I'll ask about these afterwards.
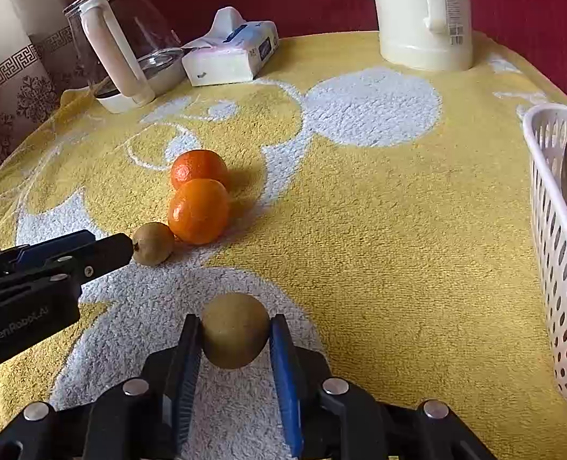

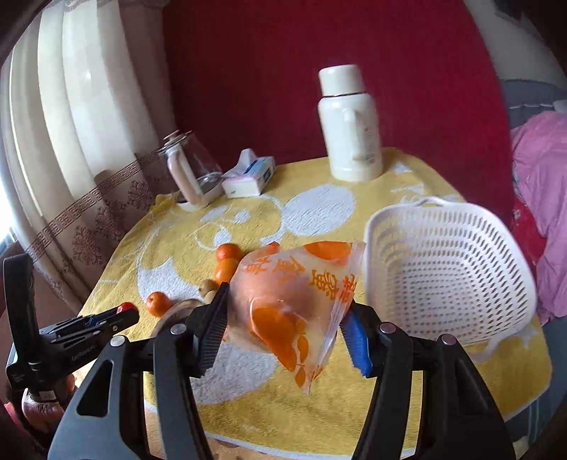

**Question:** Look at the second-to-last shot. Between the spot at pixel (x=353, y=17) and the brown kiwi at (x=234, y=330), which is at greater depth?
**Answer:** The spot at pixel (x=353, y=17)

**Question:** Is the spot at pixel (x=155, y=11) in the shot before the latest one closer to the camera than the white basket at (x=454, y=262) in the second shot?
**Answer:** No

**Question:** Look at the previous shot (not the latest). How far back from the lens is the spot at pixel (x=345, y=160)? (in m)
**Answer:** 0.235 metres

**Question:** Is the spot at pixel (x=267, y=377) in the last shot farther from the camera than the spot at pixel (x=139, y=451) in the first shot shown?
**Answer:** Yes

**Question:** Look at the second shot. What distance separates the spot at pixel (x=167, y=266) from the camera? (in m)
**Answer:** 0.370 metres

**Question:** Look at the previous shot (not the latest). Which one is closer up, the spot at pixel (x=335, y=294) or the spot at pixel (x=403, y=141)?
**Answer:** The spot at pixel (x=335, y=294)

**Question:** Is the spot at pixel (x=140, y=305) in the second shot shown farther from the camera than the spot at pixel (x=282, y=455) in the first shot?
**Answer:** Yes

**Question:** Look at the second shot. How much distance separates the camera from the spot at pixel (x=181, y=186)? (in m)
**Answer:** 0.437 metres

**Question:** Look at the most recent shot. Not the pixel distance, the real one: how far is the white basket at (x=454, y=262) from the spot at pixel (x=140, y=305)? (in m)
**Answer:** 0.470 metres

